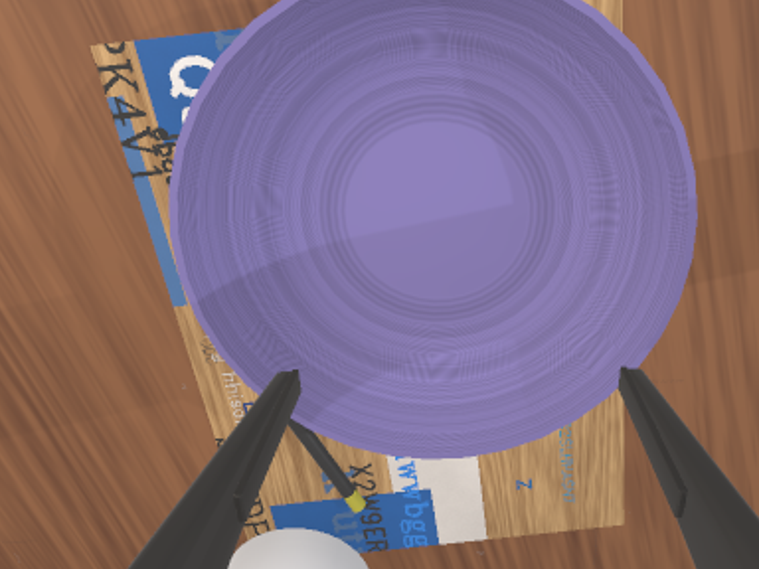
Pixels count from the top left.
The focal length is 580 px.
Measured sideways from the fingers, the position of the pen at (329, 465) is 6.8 cm left.
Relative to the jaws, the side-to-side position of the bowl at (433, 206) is 1.1 cm left.
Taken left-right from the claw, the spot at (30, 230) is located 19.2 cm left.
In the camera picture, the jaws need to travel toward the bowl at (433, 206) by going up.
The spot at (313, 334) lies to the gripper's left.
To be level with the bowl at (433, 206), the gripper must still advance 12.0 cm.
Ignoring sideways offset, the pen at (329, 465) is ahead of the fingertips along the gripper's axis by 11.2 cm.
